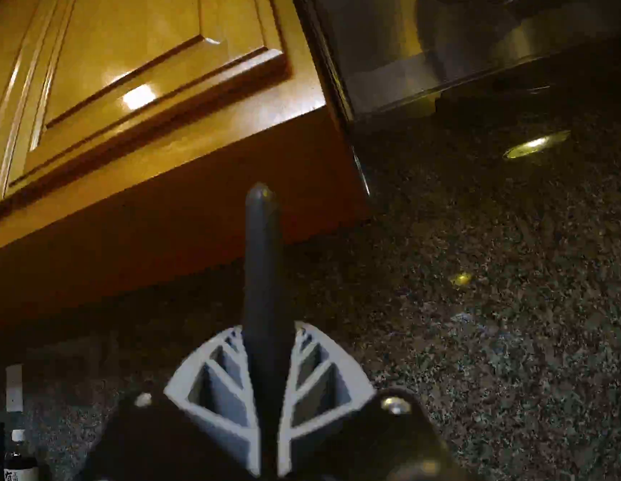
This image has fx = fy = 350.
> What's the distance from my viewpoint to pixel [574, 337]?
roughly 418 millimetres
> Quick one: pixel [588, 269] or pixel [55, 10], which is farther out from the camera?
pixel [55, 10]
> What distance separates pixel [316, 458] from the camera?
roughly 63 millimetres
